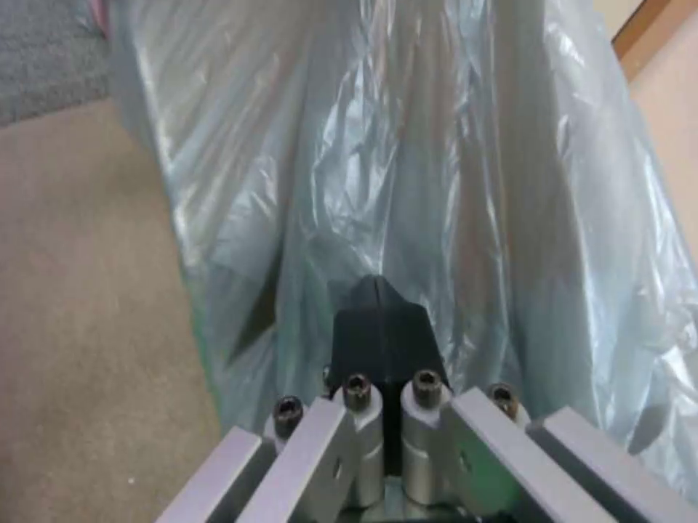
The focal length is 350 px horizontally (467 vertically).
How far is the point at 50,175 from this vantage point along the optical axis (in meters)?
0.44

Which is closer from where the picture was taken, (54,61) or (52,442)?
(52,442)

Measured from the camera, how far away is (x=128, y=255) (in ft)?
1.43

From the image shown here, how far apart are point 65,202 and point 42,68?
17.3 centimetres

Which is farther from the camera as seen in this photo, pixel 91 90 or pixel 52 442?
pixel 91 90

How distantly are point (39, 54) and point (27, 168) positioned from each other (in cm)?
14.9

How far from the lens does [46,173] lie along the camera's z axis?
1.437 feet

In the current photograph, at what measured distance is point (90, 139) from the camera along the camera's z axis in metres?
0.47

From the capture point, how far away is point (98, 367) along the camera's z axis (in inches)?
15.12

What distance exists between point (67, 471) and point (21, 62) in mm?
421

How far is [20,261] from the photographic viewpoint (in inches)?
15.58

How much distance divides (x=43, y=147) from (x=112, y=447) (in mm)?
306

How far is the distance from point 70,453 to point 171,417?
0.305ft

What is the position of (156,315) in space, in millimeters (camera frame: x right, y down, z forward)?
(-232, 47, 422)

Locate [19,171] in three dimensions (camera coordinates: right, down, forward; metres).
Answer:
(-0.404, -0.085, 0.429)

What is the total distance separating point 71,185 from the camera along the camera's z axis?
443mm

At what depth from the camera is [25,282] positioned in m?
0.39

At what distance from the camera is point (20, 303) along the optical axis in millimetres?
382

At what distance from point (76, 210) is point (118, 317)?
123 mm

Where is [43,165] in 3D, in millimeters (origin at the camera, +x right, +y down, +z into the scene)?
(-386, -92, 440)
